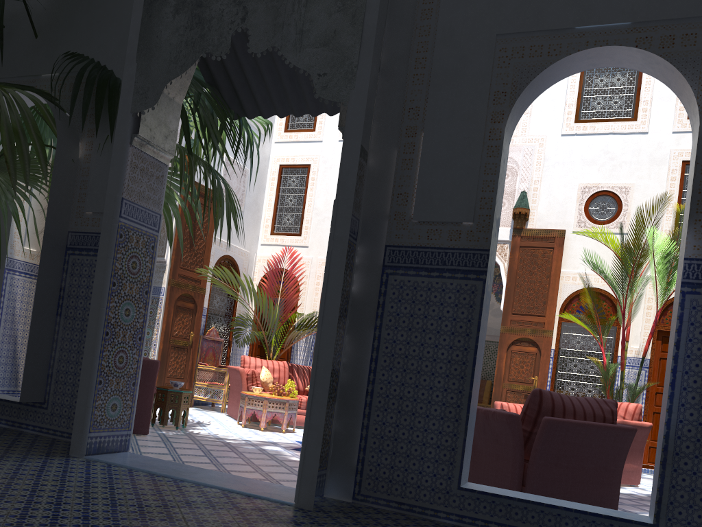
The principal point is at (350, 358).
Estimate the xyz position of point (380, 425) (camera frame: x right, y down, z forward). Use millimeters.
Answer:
(123, 283, 2526)

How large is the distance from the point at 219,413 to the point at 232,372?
649mm

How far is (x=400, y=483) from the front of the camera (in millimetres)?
2478

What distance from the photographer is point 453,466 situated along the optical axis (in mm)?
2402

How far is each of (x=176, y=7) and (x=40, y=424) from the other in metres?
2.19

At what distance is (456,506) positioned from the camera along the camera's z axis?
2388mm

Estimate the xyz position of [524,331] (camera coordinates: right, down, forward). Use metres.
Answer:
(1.95, -0.30, 6.76)

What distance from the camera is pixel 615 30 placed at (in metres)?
2.30

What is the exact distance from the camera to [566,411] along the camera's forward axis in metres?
2.93

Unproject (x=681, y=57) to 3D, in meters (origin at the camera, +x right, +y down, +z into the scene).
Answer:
(1.21, -1.10, 2.20)

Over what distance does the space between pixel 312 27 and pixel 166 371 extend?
189 inches

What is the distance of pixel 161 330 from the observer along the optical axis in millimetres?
6538

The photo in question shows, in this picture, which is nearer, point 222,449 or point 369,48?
point 369,48

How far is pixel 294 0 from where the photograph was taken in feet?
8.14

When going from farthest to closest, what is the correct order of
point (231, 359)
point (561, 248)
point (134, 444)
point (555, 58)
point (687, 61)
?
point (231, 359), point (561, 248), point (134, 444), point (555, 58), point (687, 61)

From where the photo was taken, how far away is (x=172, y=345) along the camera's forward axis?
6641 millimetres

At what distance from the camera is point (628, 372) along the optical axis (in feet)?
21.0

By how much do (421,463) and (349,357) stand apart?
55 centimetres

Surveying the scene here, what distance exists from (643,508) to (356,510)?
249 cm

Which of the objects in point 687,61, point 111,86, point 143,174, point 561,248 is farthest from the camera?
point 561,248

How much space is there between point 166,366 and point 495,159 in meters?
5.00

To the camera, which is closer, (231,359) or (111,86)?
(111,86)

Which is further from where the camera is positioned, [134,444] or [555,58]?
[134,444]
